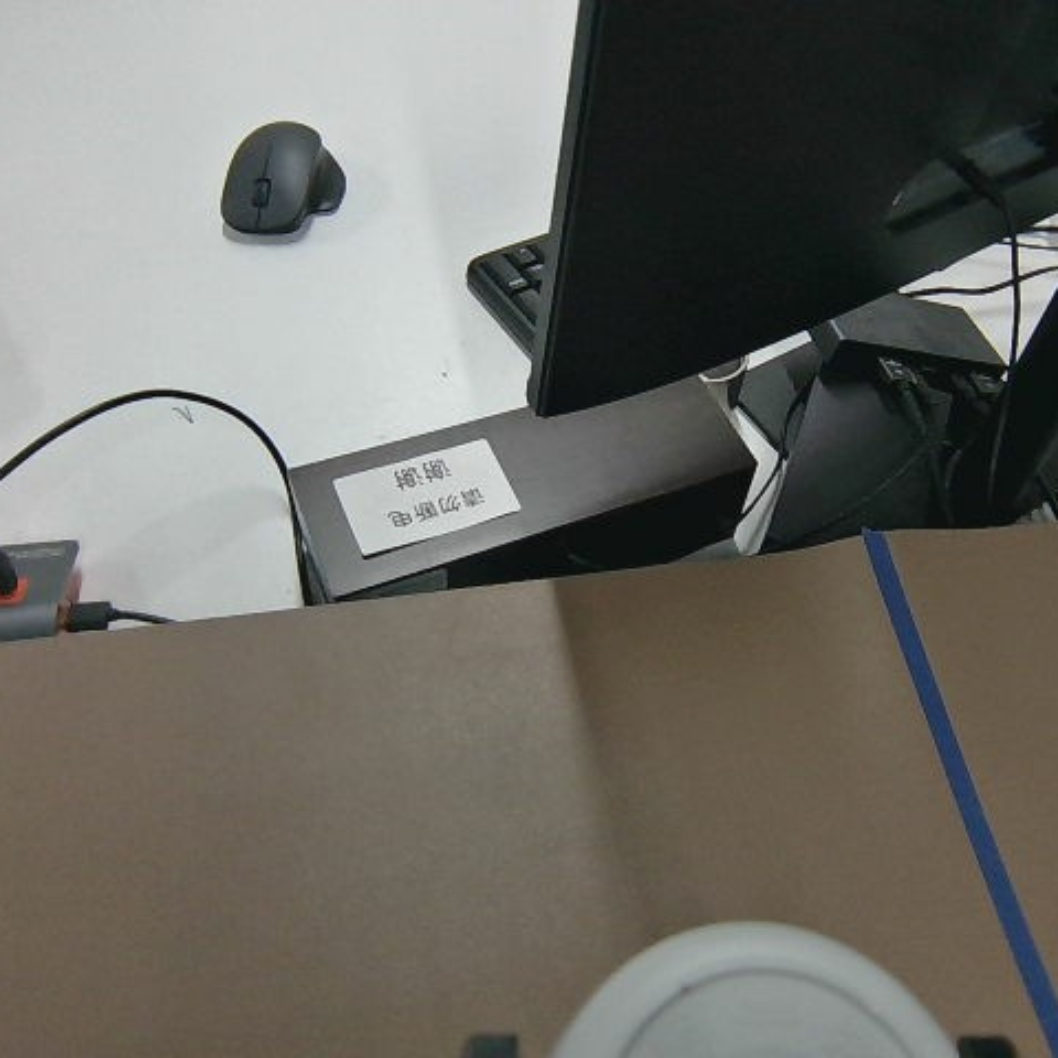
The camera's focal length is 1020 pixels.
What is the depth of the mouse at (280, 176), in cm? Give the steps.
Real span ≈ 8.3 cm
Edges: (221, 208), (326, 153)
Span in the image = √((326 − 221)² + (208 − 153)²) = 119 px
Distance = focal length × real span / span in the image = 1020 × 8.3 / 119 = 71.1 cm
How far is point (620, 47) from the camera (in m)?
0.308
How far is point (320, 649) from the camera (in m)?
0.407
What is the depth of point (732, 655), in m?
0.429
